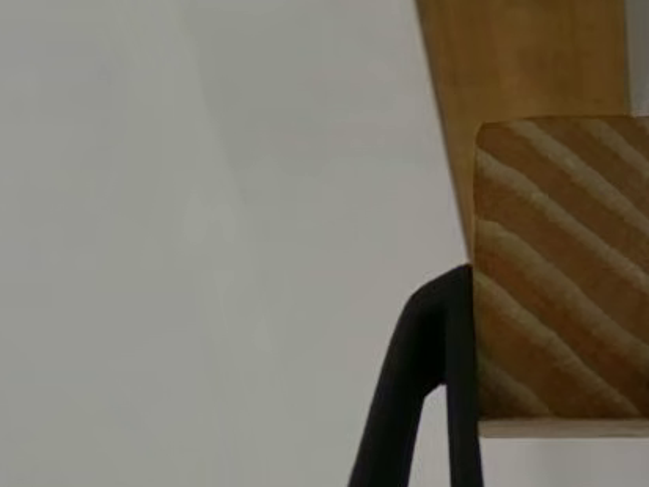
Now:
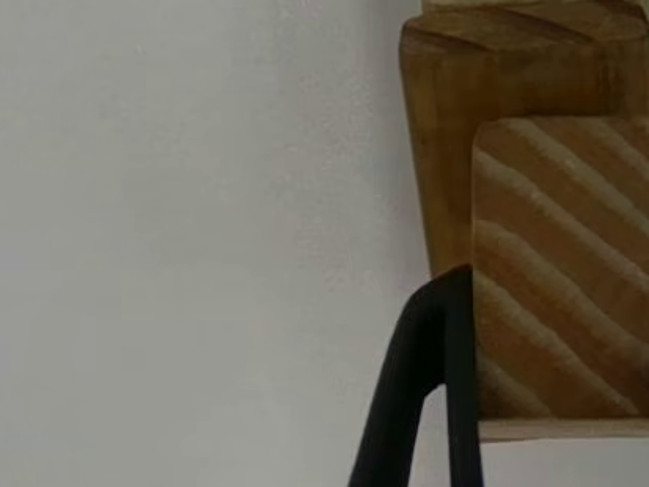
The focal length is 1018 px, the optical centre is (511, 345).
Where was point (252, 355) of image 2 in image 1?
[319, 247]
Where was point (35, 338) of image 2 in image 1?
[137, 237]
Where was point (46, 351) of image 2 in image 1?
[146, 248]
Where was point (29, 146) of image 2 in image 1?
[126, 63]
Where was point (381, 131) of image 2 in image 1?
[418, 33]
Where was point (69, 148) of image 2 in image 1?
[159, 63]
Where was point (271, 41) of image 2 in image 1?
out of view
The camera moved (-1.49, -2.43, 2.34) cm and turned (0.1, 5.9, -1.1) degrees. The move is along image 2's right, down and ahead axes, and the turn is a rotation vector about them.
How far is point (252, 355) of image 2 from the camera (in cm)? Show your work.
Match in image 1: (319, 247)
Lens distortion: small
With the camera's turn undone = (319, 247) rotated by (-0.1, -5.9, 1.1) degrees = (210, 242)
Parallax in y = 242 − 355 = -113 px
Pixels from centre = 242 − 345 = -103 px
Depth = (focal length × move down − pixels from centre × move ahead) / parallax = (1018 × (-2.43) − (-103) × 2.34) / (-113) = (-2473.74 − (-241.02)) / (-113) = -2232.72 / (-113) = 19.8 cm
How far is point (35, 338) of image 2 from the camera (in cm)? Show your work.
Match in image 1: (137, 237)
Lens distortion: small
With the camera's turn undone = (137, 237) rotated by (-0.1, -5.9, 1.1) degrees = (15, 225)
Parallax in y = 225 − 338 = -113 px
Pixels from centre = 225 − 345 = -120 px
Depth = (focal length × move down − pixels from centre × move ahead) / parallax = (1018 × (-2.43) − (-120) × 2.34) / (-113) = (-2473.74 − (-280.8)) / (-113) = -2192.94 / (-113) = 19.4 cm
